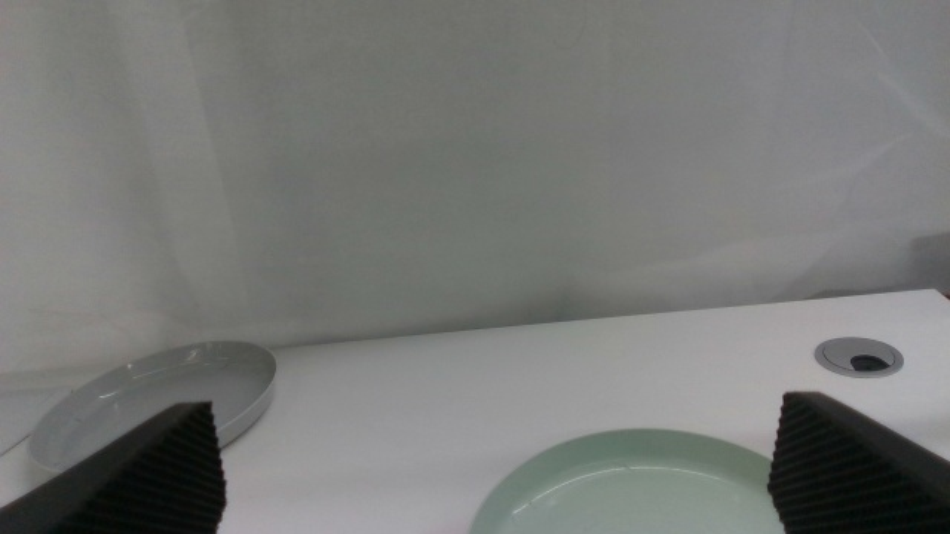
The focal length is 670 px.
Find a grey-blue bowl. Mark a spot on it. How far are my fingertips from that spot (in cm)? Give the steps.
Where the fingertips would meet: pixel (506, 451), depth ≈ 11.9 cm
Grey-blue bowl: pixel (149, 399), depth ≈ 59.0 cm
Forward = object depth - fingertip depth = 59.0 - 11.9 = 47.1 cm
Right of the fingertips ≈ -28.4 cm
Down from the fingertips ≈ 8.1 cm
Total distance = √(forward² + right² + down²) = √(47.1² + (-28.4)² + 8.1²) = 55.6 cm
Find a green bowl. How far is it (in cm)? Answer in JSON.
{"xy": [639, 482], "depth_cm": 39.6}
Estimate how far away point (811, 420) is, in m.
0.106
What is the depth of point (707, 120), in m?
0.575
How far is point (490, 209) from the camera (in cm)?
60.2
